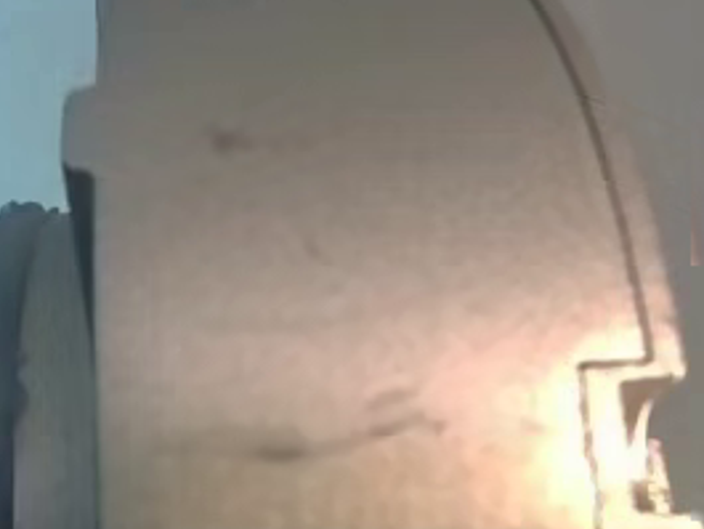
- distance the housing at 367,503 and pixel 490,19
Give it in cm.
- 3.6 cm
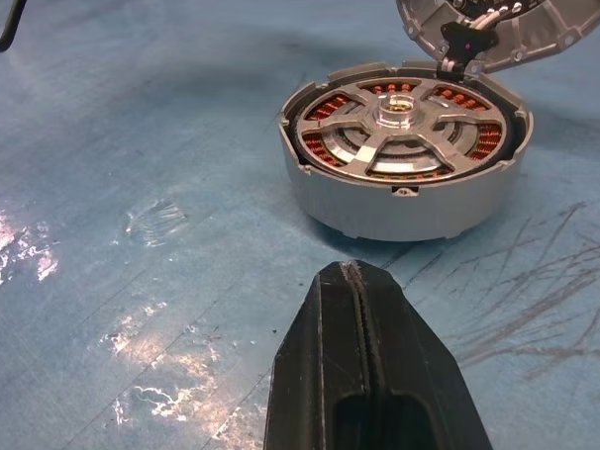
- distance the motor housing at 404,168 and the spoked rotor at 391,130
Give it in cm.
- 1.9 cm
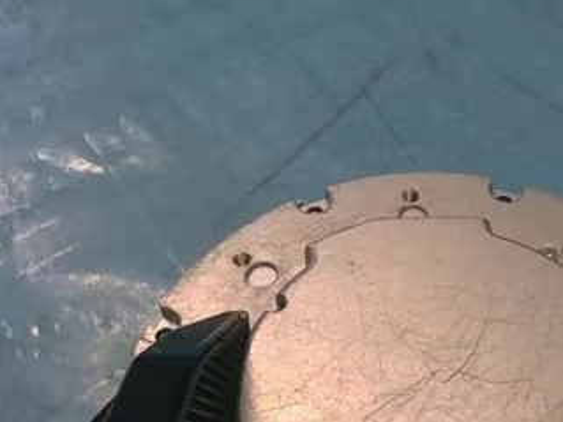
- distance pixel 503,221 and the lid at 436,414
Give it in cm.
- 4.2 cm
